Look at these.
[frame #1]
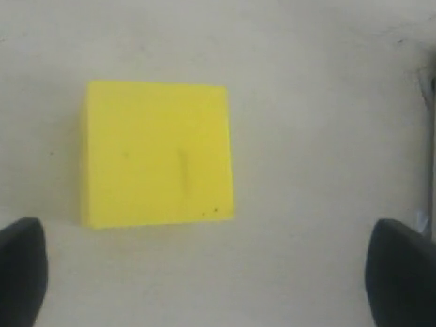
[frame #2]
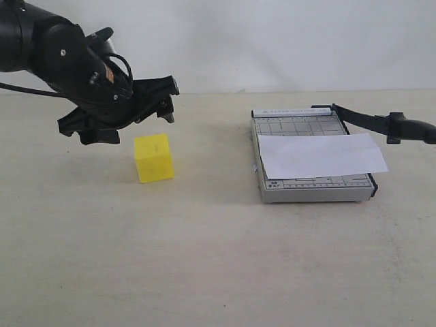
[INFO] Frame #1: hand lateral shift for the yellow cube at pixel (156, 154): 27 millimetres left.
